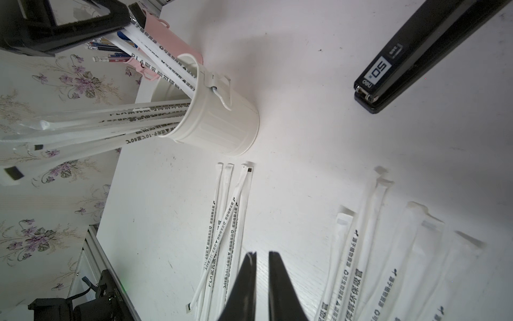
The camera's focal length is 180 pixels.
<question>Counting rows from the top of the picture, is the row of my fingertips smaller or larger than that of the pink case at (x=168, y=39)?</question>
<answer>Larger.</answer>
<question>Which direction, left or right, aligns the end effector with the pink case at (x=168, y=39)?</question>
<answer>left</answer>
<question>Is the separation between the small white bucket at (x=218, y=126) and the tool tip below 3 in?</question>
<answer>No.</answer>
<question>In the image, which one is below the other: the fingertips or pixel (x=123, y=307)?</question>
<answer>Pixel (x=123, y=307).</answer>
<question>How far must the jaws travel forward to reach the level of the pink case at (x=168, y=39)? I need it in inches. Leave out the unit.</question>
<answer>12.6</answer>
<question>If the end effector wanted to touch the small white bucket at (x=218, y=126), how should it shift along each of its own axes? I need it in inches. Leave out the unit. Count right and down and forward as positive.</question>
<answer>-2.0, -1.0, 5.7</answer>
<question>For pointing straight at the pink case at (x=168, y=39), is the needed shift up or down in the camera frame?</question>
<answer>up</answer>
